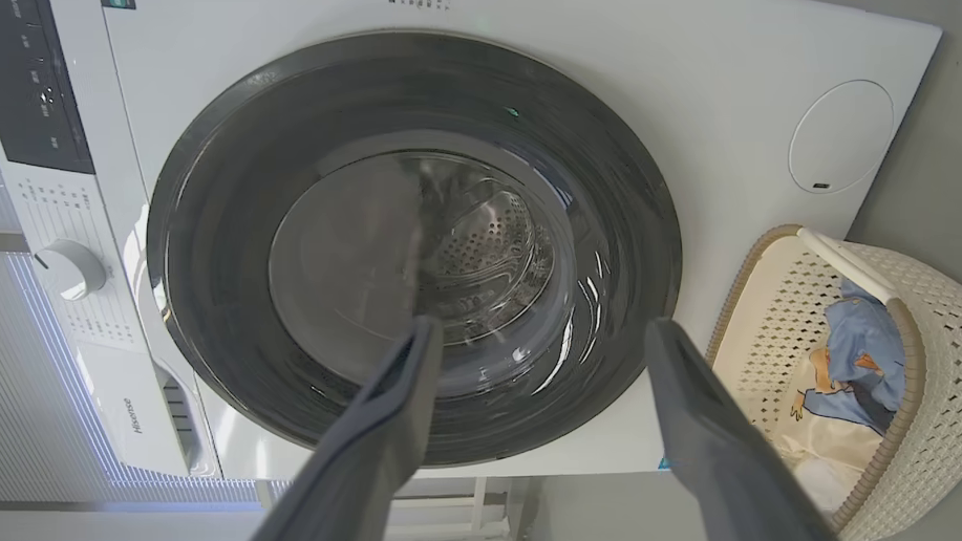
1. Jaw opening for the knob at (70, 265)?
Looks like 4.5 centimeters.
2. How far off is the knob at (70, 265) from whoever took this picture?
Looks like 41.9 centimeters.
